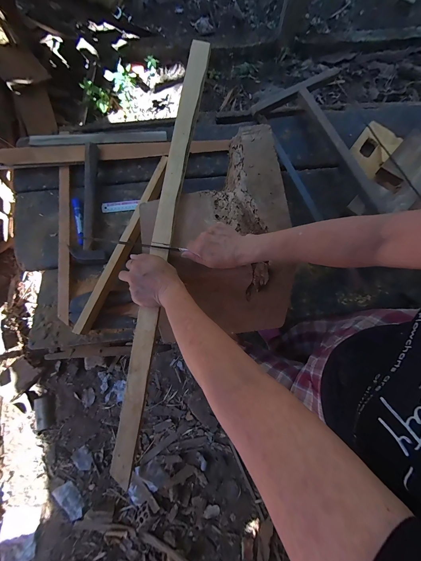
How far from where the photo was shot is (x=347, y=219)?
0.334 m

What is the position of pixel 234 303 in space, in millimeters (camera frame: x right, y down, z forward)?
(55, 54, 514)

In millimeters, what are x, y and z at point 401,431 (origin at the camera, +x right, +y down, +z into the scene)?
(145, 114, 169)

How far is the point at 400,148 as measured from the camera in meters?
0.622

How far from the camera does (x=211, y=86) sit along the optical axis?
59.17 inches

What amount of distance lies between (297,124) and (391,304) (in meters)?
0.612

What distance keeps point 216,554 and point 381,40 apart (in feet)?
10.553

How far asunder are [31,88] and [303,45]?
1.676m

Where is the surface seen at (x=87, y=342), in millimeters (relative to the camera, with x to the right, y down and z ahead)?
(-314, 158, 568)

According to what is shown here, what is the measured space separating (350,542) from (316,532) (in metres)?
0.017

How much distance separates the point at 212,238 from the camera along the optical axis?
1.293 feet

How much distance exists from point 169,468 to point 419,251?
137.0cm

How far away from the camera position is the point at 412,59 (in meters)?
1.514

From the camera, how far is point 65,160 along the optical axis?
63.0 cm

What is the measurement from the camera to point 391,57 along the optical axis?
1.519m

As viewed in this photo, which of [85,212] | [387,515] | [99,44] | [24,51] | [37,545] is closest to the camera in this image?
[387,515]

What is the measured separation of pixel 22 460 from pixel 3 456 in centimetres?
9.1

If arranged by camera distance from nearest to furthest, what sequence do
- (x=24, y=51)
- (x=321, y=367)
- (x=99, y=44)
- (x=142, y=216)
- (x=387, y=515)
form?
(x=387, y=515) → (x=321, y=367) → (x=142, y=216) → (x=24, y=51) → (x=99, y=44)

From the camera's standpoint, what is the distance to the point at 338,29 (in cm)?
159.4

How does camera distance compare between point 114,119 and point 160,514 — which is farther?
point 114,119

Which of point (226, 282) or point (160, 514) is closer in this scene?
point (226, 282)

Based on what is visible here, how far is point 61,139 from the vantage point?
642 mm

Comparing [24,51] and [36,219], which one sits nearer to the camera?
[36,219]
